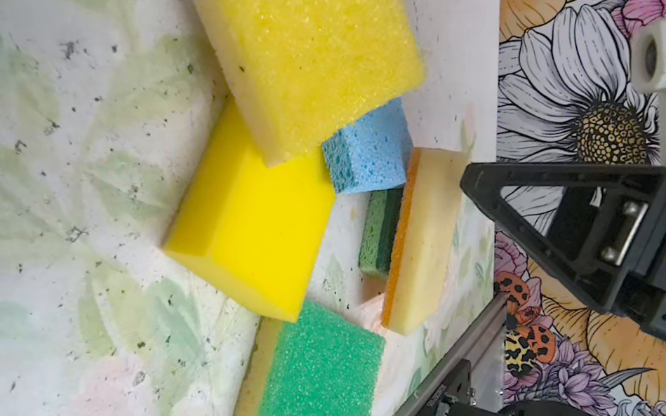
Is the point at <652, 232> nearer than 46 cm to the camera or not?
Yep
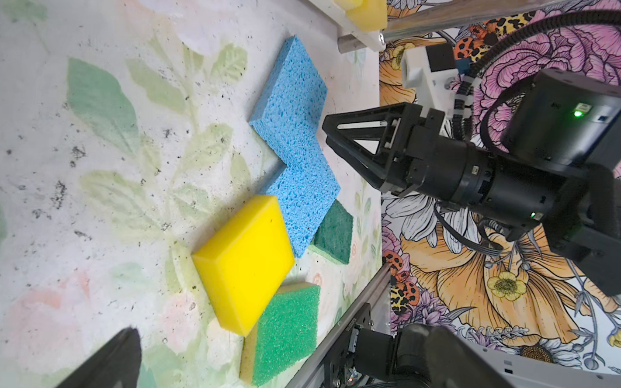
Is the point at <570, 65> nearer than 90 cm to the camera or not?
Yep
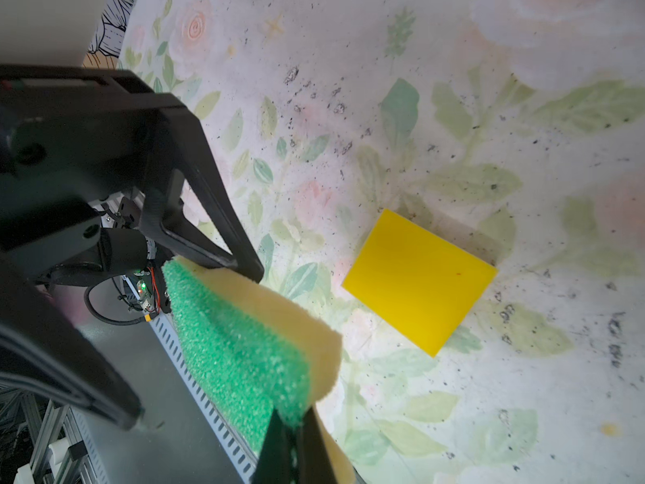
Is the point at <515, 103> nearer than 10 cm to the camera or not?
Nope
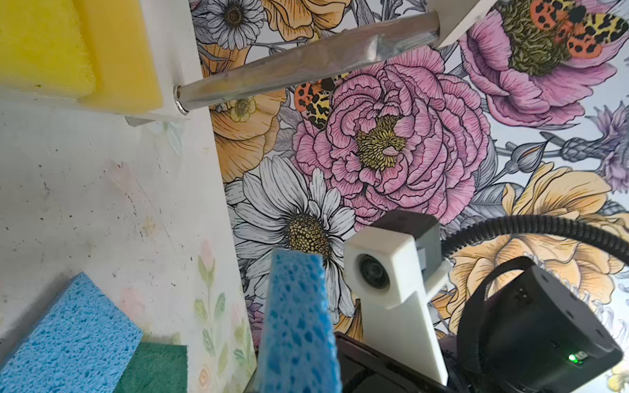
Is the point at <57, 248> nearer than 41 cm to the camera or not?
Yep
